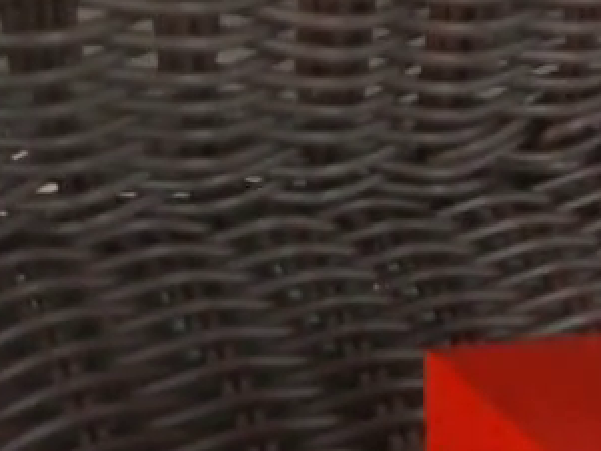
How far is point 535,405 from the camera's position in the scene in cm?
12.2

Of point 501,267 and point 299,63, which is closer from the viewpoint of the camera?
point 299,63

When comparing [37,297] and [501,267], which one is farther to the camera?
[501,267]

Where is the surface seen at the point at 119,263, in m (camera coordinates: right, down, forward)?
(-0.029, 0.006, 0.197)

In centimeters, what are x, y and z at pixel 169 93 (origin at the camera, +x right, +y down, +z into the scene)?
(-2.0, -2.0, 18.9)

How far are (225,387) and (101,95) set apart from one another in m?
0.05

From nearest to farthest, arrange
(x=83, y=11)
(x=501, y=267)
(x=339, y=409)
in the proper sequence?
(x=83, y=11), (x=339, y=409), (x=501, y=267)

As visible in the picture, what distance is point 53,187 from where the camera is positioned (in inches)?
7.63

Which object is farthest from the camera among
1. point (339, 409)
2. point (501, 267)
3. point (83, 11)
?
point (501, 267)

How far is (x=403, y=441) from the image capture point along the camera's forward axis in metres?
0.20

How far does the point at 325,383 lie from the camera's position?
196 mm

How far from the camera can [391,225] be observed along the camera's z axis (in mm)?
213

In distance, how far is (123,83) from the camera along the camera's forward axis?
0.18 meters

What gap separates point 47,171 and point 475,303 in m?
0.07

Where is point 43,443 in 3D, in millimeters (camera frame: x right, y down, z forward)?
(-38, 32, 180)

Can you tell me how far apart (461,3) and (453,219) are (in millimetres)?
41

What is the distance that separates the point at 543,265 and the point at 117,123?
8.0cm

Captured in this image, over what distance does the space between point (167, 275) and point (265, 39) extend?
0.136 feet

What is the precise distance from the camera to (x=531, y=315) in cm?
21.2

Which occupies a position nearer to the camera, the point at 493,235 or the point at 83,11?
the point at 83,11

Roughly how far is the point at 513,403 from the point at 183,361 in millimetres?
80

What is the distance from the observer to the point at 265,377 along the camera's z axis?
194 millimetres

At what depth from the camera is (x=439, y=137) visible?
0.21m
